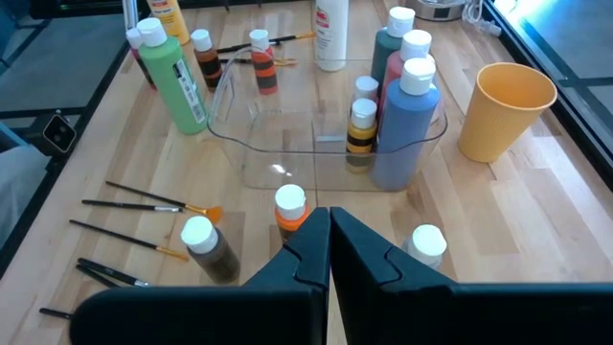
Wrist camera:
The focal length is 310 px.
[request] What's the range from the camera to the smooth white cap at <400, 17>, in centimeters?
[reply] approx. 32.8 cm
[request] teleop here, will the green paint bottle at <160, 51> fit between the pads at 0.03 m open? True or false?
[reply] false
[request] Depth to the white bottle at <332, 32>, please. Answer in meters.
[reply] approx. 0.484 m
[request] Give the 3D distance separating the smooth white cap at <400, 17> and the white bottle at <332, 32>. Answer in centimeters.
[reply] approx. 17.5 cm
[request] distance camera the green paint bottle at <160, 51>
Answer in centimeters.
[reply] approx. 36.6 cm
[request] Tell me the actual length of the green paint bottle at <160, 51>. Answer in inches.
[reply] approx. 6.3 in
